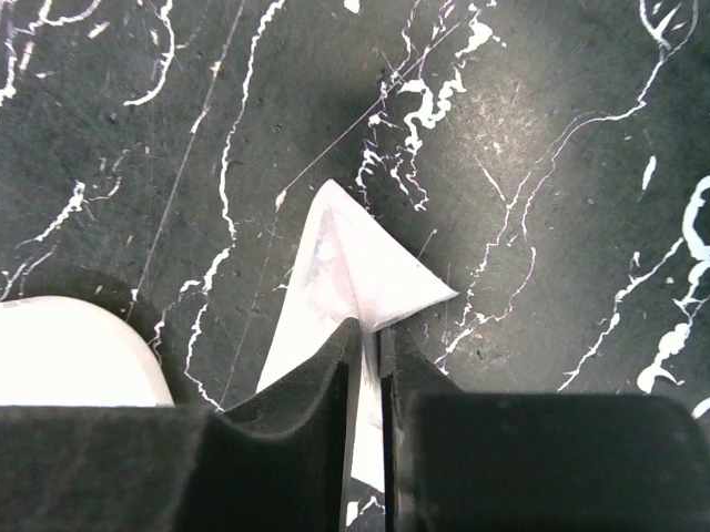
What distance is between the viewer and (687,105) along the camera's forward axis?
135mm

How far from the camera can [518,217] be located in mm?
150

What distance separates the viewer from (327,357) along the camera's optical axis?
108 mm

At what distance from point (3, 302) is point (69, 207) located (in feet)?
0.151

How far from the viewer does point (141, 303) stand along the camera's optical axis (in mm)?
174

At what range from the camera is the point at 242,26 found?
5.58 inches

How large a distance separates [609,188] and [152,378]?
0.162 meters

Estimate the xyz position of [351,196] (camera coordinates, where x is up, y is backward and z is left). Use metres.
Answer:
(0.022, -0.154, 0.001)

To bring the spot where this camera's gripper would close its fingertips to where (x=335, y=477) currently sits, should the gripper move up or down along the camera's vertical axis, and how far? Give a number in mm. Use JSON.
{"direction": "down", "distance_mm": 18}

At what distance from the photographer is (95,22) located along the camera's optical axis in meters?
0.146

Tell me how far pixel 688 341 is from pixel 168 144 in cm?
18.6

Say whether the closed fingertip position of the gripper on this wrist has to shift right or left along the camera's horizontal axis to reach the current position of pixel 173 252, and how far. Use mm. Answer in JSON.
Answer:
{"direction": "left", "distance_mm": 65}

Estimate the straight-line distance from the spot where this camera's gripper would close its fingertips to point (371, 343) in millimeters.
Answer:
19

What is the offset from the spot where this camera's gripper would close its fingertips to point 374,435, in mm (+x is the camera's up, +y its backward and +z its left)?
(-44, -29, -3)

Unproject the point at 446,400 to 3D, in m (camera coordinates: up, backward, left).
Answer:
(-0.010, -0.034, -0.007)

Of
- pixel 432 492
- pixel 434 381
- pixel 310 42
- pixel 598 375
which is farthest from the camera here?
pixel 598 375

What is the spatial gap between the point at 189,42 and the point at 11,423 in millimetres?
136

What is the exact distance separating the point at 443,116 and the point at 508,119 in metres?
0.020

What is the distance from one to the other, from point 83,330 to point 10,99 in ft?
0.248

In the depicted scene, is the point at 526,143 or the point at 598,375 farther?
the point at 598,375

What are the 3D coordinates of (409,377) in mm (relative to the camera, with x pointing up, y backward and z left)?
(-22, -92, -11)

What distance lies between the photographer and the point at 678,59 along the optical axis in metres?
0.131

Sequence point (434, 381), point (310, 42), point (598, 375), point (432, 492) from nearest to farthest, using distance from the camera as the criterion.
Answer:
point (432, 492), point (434, 381), point (310, 42), point (598, 375)

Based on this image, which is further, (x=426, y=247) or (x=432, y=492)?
(x=426, y=247)

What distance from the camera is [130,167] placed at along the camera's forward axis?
0.159 metres

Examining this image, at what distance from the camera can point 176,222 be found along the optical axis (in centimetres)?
16.3
